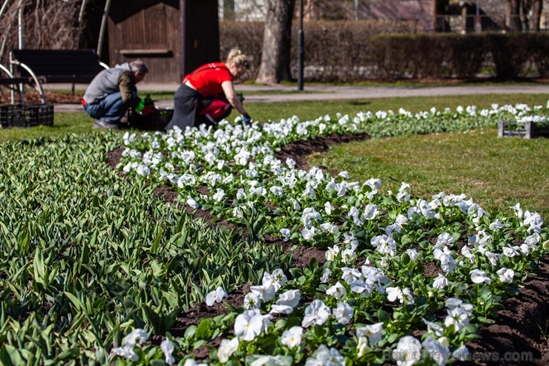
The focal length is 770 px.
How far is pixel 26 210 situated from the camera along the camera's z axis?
4.95m

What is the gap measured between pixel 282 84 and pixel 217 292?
62.1 ft

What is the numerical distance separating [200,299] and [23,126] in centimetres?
740

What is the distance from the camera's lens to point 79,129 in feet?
32.6

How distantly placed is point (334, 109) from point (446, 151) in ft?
16.0

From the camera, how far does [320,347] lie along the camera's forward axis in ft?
8.39

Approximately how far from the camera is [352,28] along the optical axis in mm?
24984

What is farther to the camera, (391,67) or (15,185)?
(391,67)

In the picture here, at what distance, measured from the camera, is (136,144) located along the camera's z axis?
7902mm

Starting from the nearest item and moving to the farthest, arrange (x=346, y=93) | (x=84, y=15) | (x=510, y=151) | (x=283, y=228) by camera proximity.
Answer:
(x=283, y=228) → (x=510, y=151) → (x=346, y=93) → (x=84, y=15)

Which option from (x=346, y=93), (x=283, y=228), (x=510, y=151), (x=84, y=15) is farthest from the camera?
(x=84, y=15)

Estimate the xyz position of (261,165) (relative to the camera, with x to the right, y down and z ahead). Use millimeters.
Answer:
(-109, -144, 6480)

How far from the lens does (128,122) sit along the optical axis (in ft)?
33.6

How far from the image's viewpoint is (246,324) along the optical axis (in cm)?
281

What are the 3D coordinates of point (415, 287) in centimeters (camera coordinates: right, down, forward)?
(64, 47, 349)

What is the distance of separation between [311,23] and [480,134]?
660 inches

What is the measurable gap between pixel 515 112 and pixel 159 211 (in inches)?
298

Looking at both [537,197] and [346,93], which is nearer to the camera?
[537,197]

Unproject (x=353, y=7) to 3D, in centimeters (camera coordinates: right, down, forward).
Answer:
(486, -1081, 4734)

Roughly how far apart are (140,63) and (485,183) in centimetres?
493

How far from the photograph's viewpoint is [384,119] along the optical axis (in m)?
10.9

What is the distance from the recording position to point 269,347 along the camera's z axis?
2.83 m
